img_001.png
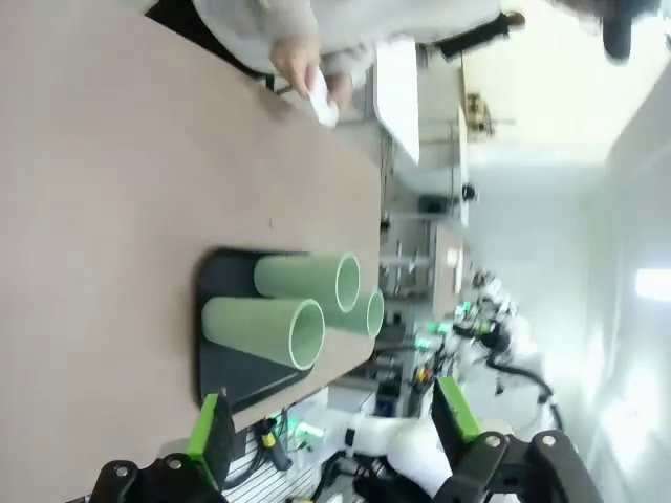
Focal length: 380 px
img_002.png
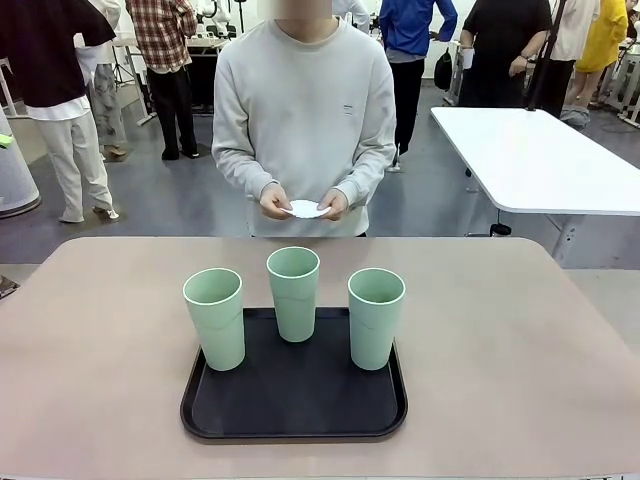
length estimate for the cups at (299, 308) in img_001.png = 0.171 m
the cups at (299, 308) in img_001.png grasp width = 0.076 m
